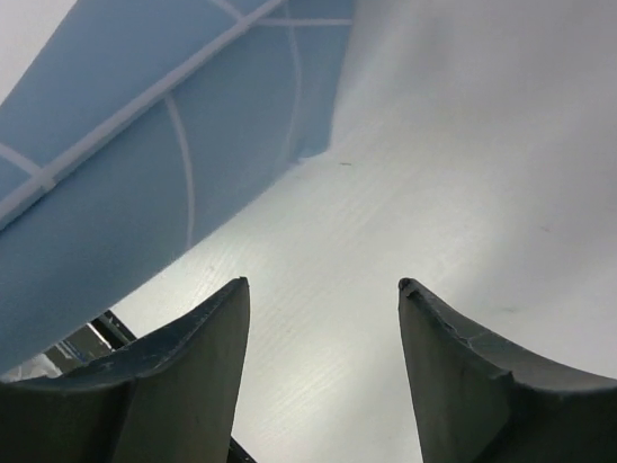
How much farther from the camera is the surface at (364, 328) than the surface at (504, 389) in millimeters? 264 mm
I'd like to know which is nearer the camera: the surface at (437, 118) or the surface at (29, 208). The surface at (29, 208)
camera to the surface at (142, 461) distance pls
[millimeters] 67 mm
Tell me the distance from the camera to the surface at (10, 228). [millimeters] 127 mm
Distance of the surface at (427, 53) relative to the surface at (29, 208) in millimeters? 206 mm
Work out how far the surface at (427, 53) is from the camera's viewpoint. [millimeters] 241 mm
